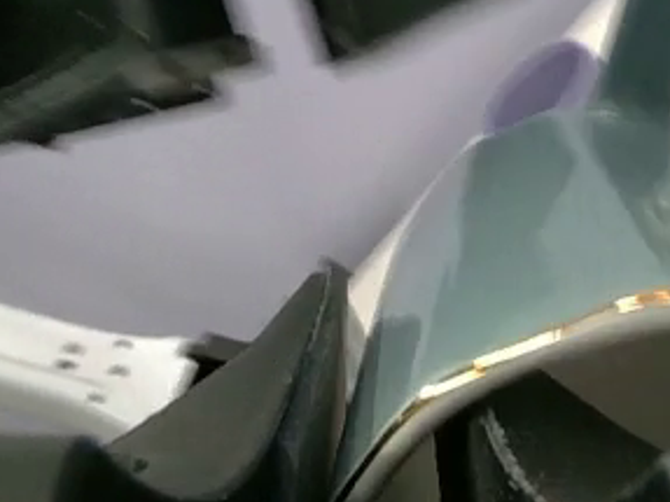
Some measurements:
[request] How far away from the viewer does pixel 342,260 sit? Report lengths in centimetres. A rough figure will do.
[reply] Pixel 342,260 lies at roughly 83 centimetres from the camera.
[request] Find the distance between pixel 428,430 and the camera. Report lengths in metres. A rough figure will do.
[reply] The distance from the camera to pixel 428,430 is 0.10 metres.
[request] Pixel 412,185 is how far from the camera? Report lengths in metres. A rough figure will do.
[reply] The range from the camera to pixel 412,185 is 0.82 metres.
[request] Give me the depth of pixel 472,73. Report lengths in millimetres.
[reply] Pixel 472,73 has a depth from the camera of 785 millimetres.
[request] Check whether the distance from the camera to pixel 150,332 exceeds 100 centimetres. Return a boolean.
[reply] false
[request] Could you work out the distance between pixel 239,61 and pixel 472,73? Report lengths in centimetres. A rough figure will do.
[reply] The distance separating pixel 239,61 and pixel 472,73 is roughly 56 centimetres.
